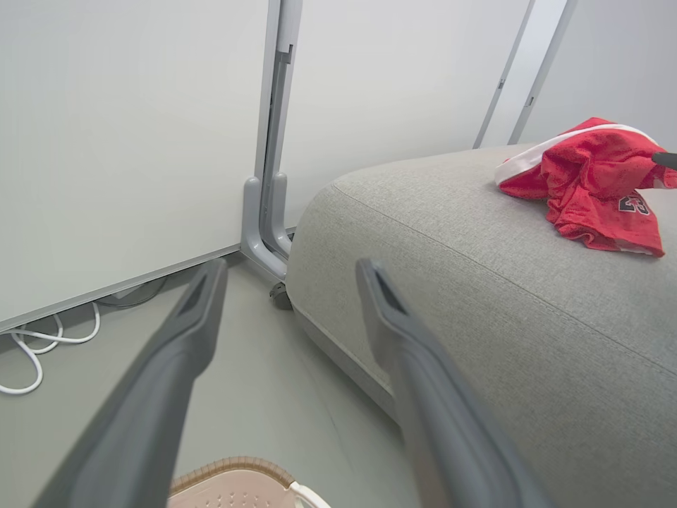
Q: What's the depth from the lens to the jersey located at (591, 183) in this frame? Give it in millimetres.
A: 416 millimetres
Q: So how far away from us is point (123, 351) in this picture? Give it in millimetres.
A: 578 millimetres
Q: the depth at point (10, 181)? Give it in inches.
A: 16.0 inches
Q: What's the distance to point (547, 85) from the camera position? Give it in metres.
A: 1.300 metres
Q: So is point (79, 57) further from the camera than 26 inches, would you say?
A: nope
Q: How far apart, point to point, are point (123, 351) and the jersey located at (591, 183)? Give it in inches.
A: 29.1 inches
